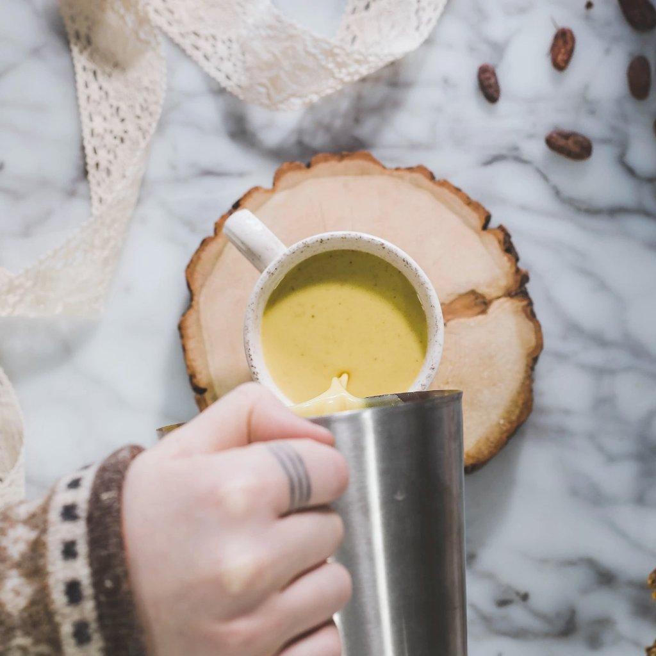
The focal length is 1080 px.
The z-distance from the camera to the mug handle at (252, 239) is 0.485 meters.
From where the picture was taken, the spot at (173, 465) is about 0.383 meters away.
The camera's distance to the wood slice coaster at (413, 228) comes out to 0.530 meters.
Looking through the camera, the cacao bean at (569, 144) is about 0.557 meters away.
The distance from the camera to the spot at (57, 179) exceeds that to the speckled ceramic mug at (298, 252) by 0.084 meters.
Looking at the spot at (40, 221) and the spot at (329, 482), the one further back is the spot at (40, 221).
